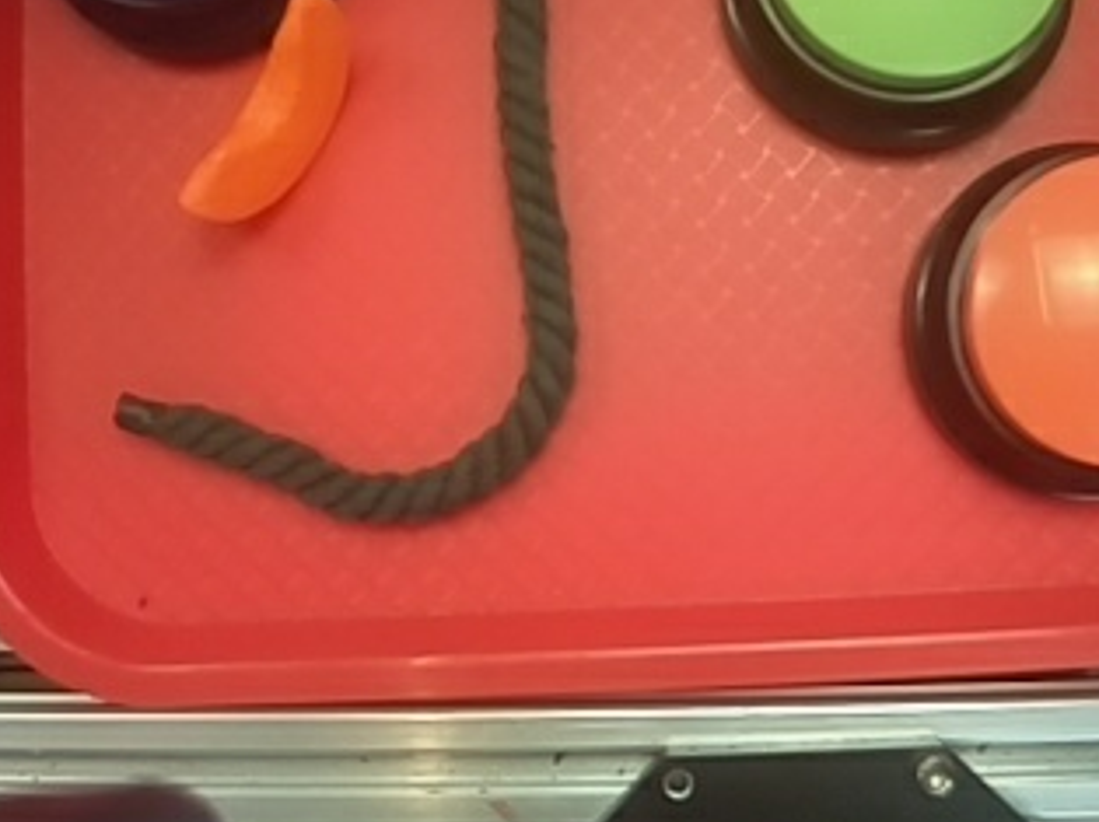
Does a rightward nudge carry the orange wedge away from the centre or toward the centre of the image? toward the centre
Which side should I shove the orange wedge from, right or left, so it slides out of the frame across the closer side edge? right
